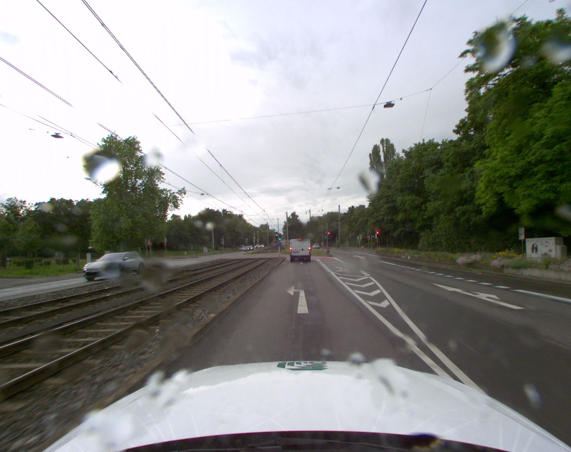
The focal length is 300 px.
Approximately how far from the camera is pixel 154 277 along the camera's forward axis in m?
18.8

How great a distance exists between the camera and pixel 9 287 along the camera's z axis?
1791cm

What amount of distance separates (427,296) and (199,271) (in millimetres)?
18862

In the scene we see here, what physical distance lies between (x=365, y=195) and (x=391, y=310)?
3945cm

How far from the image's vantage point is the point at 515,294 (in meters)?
8.66

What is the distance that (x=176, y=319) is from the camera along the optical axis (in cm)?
698

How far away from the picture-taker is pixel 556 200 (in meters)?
13.9

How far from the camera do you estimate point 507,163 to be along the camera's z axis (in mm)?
15883

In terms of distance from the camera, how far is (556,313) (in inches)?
243

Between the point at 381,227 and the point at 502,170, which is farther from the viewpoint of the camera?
the point at 381,227

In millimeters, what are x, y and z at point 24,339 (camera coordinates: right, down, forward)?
(-5207, 2245, 6161)

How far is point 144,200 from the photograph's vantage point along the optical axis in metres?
39.5

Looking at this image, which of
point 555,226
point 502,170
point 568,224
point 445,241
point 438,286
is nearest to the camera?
point 438,286

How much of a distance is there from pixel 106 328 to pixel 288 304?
4.25 metres

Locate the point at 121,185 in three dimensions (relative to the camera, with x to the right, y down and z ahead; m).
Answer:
(-19.91, -4.74, 38.46)

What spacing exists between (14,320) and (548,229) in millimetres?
29473

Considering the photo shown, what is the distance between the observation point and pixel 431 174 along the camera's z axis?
25826mm

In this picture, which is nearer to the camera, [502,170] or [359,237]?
[502,170]

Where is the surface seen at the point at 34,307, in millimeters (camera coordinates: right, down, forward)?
(-7739, 2499, 9587)

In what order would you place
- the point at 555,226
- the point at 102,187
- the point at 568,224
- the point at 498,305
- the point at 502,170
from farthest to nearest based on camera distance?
1. the point at 102,187
2. the point at 555,226
3. the point at 568,224
4. the point at 502,170
5. the point at 498,305

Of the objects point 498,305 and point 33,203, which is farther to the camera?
point 33,203

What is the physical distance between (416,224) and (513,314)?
29.3 meters

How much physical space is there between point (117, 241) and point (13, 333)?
36246mm
